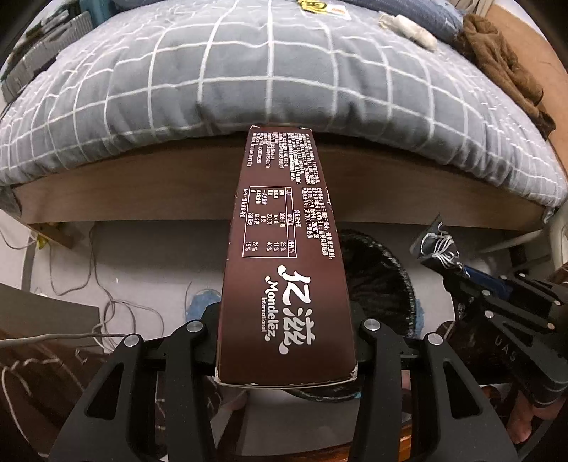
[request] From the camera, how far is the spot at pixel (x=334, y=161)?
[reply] 0.219 meters
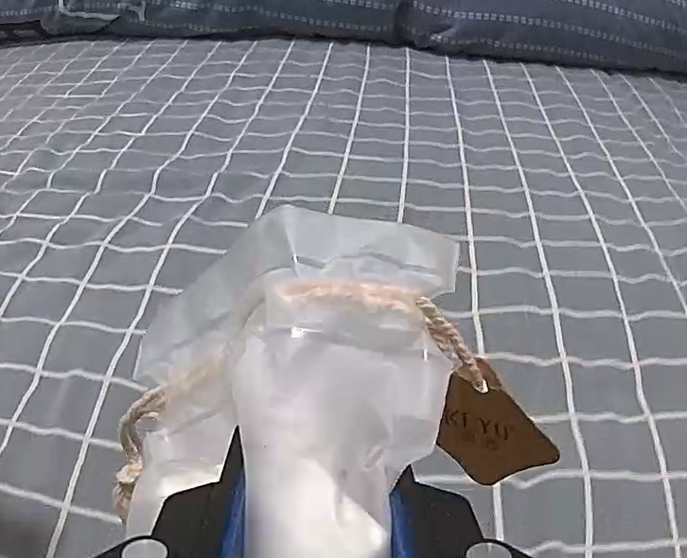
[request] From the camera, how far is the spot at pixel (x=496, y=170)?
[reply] 0.479 meters
